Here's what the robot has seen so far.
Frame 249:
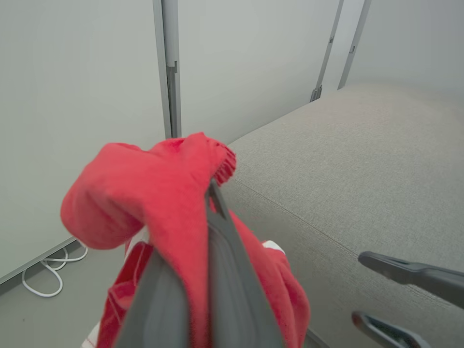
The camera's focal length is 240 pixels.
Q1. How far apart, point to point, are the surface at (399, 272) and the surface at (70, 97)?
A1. 62.3 cm

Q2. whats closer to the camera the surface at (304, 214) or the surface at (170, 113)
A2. The surface at (304, 214)

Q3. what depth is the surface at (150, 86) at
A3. 64.2 cm

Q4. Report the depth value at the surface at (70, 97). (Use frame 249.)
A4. 49.0 cm

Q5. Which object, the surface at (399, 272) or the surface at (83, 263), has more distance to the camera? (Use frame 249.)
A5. The surface at (83, 263)

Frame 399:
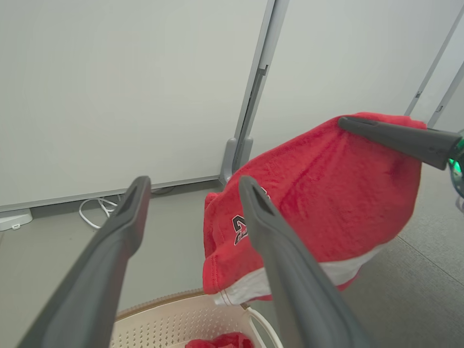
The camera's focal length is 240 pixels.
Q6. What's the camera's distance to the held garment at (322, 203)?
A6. 21.0 cm

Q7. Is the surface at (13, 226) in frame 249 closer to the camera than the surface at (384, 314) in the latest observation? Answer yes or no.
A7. No

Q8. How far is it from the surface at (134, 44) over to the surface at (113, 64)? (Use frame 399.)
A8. 7.0 cm

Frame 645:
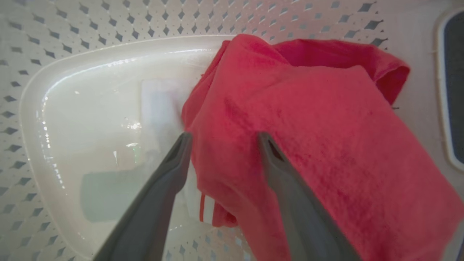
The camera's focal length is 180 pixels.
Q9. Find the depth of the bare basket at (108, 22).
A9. 12.5 cm

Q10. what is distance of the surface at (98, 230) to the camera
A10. 15.3 cm

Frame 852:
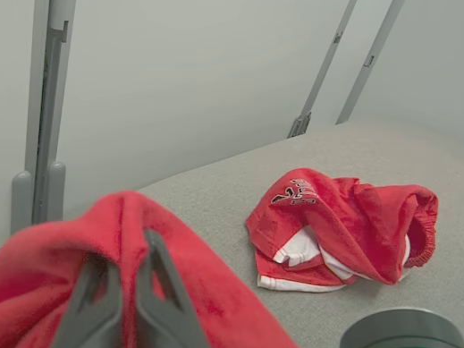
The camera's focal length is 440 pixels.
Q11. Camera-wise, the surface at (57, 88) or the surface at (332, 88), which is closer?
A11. The surface at (57, 88)

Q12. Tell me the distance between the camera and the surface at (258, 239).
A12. 50.4 cm

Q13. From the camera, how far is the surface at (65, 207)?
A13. 87.4 cm

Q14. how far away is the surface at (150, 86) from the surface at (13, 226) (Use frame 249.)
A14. 50.4 cm

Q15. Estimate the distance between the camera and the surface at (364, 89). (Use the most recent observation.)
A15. 158.3 cm

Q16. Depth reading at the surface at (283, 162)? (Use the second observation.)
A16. 22.4 cm

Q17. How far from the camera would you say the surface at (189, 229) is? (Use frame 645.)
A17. 16.9 cm

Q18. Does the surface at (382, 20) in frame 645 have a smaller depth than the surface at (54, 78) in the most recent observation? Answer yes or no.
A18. Yes

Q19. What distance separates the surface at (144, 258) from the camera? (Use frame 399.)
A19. 63.3 cm

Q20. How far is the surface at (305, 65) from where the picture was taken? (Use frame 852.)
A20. 148.0 cm

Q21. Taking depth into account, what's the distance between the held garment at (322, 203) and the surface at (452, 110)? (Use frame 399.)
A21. 154.4 cm

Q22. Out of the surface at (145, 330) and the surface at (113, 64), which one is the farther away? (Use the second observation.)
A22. The surface at (113, 64)

